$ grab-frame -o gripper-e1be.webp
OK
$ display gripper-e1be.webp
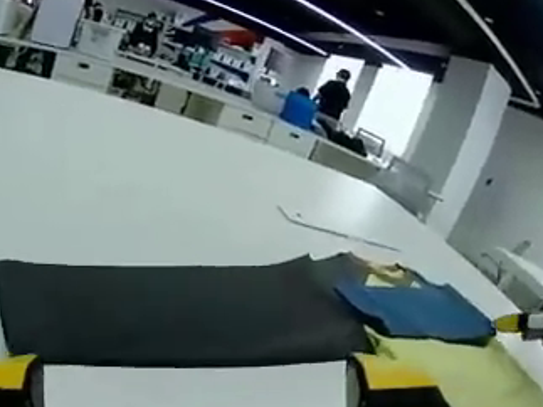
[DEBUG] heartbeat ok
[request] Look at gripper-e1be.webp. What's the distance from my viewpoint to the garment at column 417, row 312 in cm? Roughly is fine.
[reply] 43 centimeters
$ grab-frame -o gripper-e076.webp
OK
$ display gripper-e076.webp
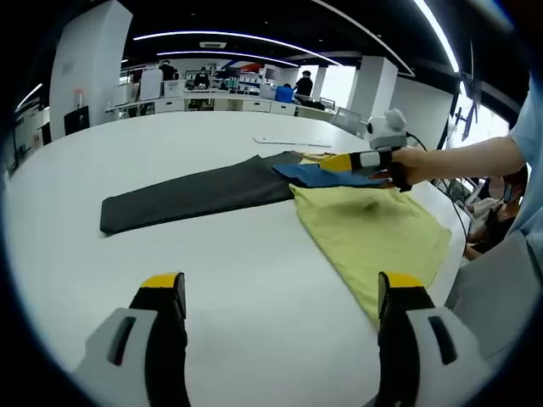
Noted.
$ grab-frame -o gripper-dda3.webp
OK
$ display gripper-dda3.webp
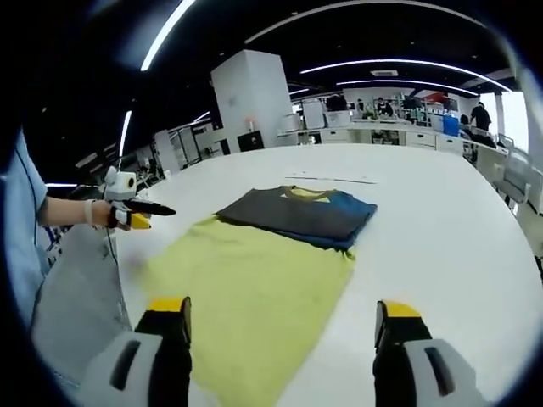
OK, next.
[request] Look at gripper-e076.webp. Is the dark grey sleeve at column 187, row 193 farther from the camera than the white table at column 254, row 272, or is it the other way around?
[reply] the dark grey sleeve
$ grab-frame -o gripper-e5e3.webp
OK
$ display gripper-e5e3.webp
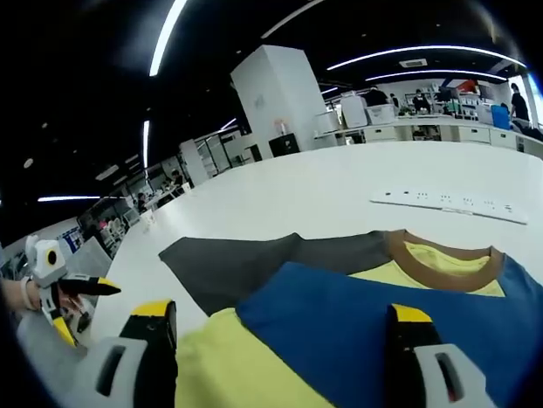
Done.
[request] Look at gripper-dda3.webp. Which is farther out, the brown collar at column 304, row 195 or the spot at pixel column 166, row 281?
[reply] the brown collar at column 304, row 195
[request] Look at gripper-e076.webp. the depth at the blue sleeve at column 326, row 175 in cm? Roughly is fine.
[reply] 38 centimeters
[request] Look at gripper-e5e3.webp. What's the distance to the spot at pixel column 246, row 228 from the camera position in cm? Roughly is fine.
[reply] 34 centimeters
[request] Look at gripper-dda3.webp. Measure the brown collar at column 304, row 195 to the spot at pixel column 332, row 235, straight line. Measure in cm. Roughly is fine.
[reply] 18 centimeters
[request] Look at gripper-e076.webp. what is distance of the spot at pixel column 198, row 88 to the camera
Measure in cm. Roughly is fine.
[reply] 416 centimeters
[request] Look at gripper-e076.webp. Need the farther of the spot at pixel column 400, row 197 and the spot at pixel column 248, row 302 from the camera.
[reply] the spot at pixel column 400, row 197
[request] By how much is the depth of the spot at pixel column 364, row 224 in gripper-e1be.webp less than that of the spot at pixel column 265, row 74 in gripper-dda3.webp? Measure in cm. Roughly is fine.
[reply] 163 centimeters
